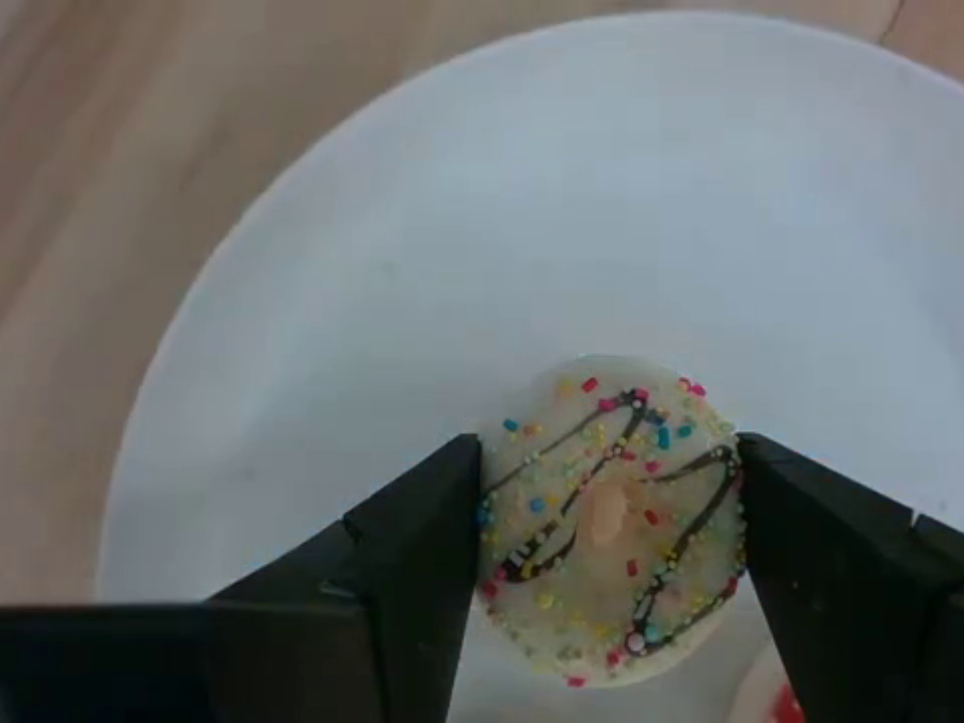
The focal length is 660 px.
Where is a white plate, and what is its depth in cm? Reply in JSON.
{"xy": [703, 191], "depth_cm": 13.4}
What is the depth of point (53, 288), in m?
0.131
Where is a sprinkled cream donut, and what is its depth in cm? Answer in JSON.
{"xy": [609, 513], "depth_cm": 9.3}
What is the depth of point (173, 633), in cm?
3.3
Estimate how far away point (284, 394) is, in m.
0.122
